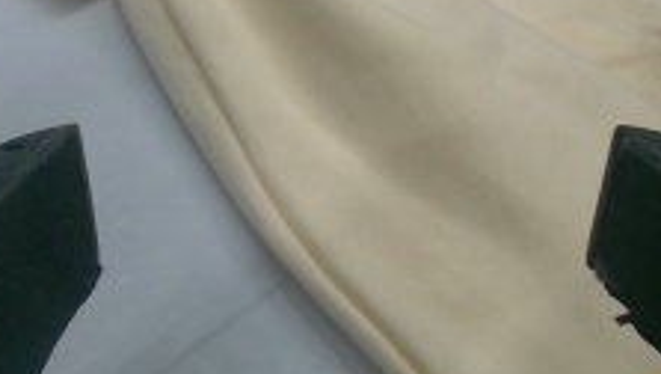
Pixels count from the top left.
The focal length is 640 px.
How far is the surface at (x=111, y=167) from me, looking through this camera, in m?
0.156 meters.
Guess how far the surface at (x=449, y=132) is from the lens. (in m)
It's roughly 0.150 meters from the lens.
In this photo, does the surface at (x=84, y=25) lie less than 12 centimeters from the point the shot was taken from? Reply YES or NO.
NO
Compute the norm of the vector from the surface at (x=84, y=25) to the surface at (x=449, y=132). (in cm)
About 10.5 centimeters.
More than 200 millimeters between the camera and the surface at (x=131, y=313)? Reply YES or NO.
NO
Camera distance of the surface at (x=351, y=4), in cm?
I'd say 15.5 centimeters.
